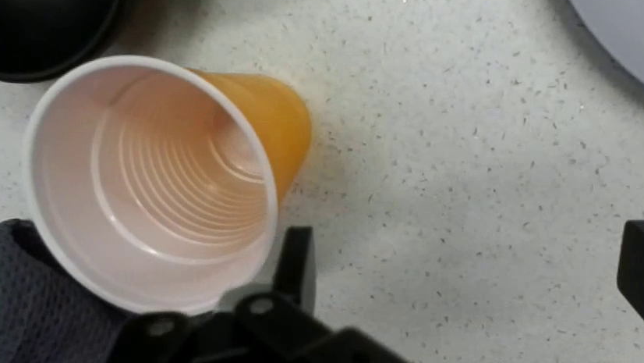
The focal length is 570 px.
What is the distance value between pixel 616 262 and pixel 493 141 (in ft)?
0.297

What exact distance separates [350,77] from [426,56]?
4.0 cm

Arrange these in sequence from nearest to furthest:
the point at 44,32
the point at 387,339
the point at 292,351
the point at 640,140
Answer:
the point at 292,351, the point at 640,140, the point at 44,32, the point at 387,339

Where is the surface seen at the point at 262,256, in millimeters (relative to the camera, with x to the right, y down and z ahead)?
(-21, 26, 202)

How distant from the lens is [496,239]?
0.297 meters

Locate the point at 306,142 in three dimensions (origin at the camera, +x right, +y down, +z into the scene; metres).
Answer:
(-0.008, -0.019, 0.285)

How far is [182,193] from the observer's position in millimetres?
271

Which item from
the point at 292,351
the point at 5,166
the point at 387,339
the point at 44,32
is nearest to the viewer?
the point at 292,351

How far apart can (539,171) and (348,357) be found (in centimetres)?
22.1

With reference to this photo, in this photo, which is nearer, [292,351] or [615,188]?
[292,351]

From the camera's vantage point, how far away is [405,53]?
281 mm

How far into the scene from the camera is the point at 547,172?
0.281 m

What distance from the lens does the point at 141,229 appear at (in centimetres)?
24.4

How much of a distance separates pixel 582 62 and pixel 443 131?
0.074m

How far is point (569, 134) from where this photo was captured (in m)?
0.273

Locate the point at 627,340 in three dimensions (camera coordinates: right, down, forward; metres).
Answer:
(0.164, 0.086, 0.296)

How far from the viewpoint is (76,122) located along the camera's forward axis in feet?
0.695

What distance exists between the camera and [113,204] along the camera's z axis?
0.785ft

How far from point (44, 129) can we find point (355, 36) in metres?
0.149

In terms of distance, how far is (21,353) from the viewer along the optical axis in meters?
0.314

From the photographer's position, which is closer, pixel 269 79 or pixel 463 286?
pixel 269 79

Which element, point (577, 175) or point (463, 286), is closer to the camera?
point (577, 175)
